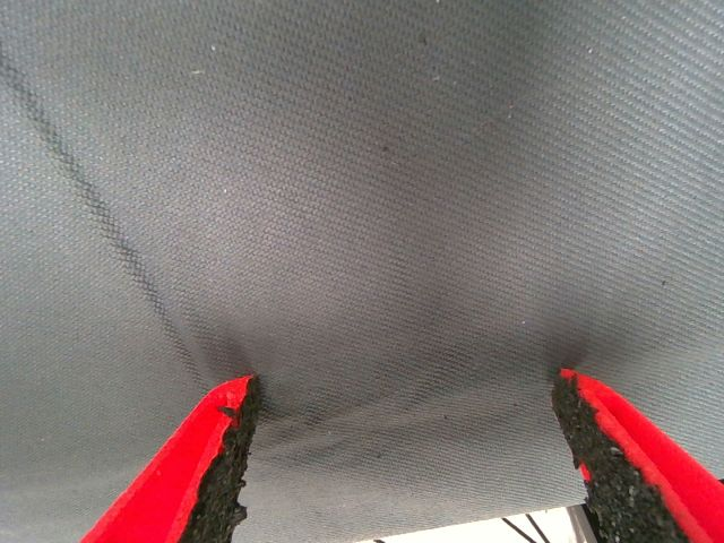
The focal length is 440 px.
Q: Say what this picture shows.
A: The picture shows a close-up of a plain grey woven fabric surface with two red and black gripper fingers reaching in from the bottom corners.
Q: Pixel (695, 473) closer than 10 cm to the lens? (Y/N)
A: Y.
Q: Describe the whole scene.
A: A grey woven fabric fills nearly all of the view, with a dark crease-like line on the left and a few small specks scattered over it. Two red gripper fingers with rough black inner edges reach in from the lower left and lower right. Past the fabric's bottom edge there is a bright, pale strip with a few thin dark lines.
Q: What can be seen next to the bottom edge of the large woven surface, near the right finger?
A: A bright, pale area with thin dark lines is next to the bottom edge of the woven surface.
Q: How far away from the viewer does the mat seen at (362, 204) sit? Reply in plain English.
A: 8.0 cm from the camera.
